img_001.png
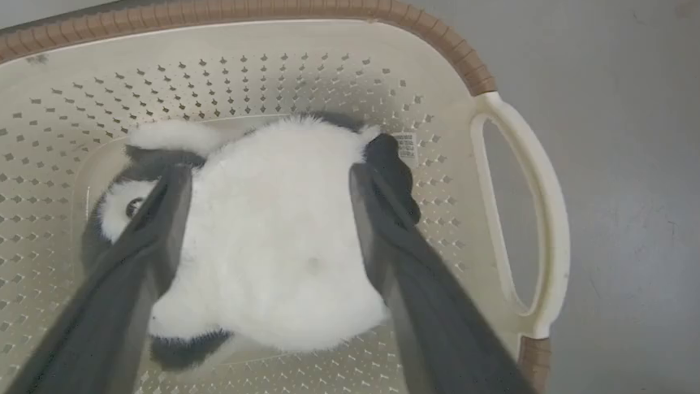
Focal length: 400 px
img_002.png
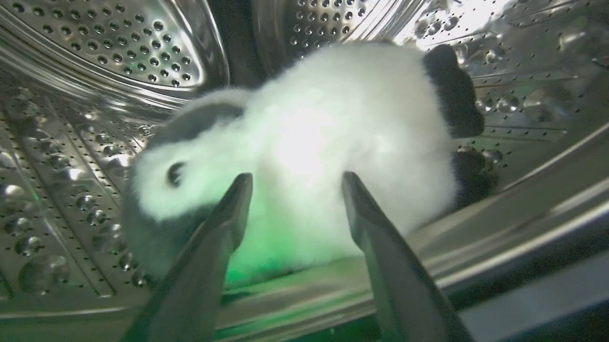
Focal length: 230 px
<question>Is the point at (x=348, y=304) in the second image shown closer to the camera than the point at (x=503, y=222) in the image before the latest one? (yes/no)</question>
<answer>yes</answer>
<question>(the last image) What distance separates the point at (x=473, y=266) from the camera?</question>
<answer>7.6 centimetres</answer>
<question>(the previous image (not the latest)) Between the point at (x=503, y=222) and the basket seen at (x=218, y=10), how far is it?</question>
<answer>29.9 centimetres</answer>
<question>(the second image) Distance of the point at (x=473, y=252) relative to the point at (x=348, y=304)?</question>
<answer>4.7 centimetres</answer>
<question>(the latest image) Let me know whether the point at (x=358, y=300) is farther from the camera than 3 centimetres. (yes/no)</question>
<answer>yes</answer>
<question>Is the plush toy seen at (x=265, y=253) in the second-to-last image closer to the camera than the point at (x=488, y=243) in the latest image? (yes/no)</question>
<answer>no</answer>
